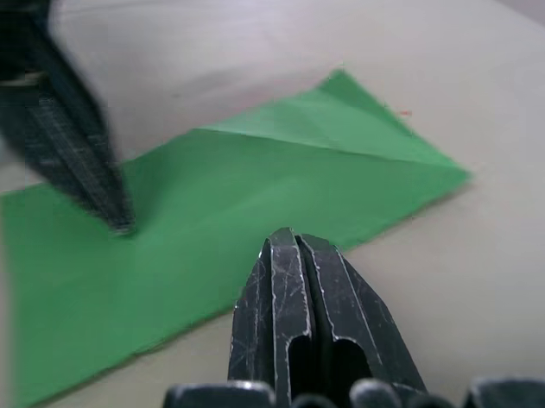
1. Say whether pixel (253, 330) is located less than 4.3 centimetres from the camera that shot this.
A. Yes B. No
B
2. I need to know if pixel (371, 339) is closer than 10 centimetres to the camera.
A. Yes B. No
A
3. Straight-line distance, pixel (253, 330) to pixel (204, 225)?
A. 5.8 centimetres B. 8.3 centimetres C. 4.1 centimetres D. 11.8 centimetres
A
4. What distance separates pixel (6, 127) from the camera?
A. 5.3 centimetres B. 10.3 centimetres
B
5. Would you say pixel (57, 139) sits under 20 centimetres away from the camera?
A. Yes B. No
A
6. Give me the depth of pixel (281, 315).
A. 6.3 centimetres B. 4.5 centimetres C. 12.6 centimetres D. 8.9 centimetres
A
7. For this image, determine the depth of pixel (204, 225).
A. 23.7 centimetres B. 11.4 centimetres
B
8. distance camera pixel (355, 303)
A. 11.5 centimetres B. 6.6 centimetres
B
